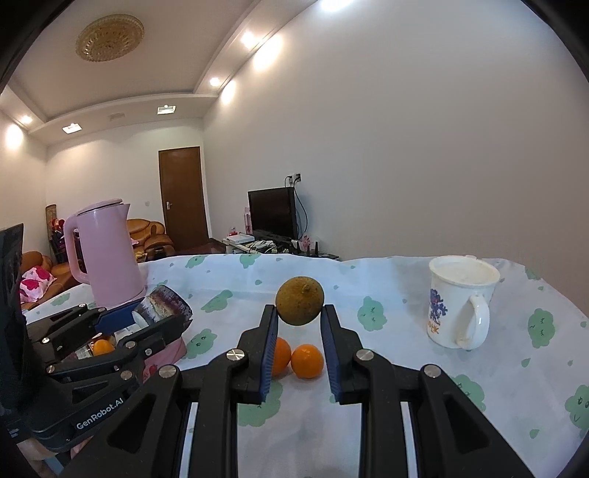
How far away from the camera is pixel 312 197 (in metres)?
1.79

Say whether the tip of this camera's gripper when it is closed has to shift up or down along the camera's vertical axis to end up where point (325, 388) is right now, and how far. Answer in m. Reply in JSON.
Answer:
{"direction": "down", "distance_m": 0.100}

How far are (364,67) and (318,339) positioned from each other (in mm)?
1607

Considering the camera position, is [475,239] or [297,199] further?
[297,199]

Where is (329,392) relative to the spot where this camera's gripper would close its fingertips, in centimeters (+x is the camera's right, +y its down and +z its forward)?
(3.1, 10.2, 6.3)

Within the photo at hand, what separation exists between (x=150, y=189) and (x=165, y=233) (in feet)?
3.05

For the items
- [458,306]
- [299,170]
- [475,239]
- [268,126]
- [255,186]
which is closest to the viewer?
[458,306]

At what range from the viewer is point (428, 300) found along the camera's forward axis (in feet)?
1.00

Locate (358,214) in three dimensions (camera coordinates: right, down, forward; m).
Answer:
(0.412, -0.251, 1.467)

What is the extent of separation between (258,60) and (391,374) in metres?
3.02

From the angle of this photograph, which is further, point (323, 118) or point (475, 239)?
point (323, 118)

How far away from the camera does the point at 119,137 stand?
2.89 m

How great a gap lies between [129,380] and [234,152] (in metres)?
3.18

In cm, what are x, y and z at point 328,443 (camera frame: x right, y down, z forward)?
(2.5, 15.6, 13.4)

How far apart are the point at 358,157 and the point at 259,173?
4.375ft

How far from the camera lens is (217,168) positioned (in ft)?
11.36

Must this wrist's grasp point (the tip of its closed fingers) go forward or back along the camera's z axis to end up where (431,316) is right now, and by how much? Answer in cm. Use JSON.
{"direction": "forward", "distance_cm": 11.4}

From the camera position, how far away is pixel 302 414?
16.7 cm

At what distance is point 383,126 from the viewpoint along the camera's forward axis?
1139 mm

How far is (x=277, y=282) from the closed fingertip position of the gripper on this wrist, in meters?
0.27

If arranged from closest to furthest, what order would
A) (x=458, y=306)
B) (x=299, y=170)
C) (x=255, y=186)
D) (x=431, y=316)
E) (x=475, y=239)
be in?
(x=458, y=306) → (x=431, y=316) → (x=475, y=239) → (x=299, y=170) → (x=255, y=186)

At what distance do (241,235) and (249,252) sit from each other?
22.34 inches

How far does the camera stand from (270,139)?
209.0 cm

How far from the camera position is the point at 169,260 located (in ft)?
1.61

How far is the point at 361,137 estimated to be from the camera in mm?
1285

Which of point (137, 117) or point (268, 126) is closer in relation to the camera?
point (268, 126)

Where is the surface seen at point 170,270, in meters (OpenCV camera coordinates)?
(-0.293, 0.042, 0.465)
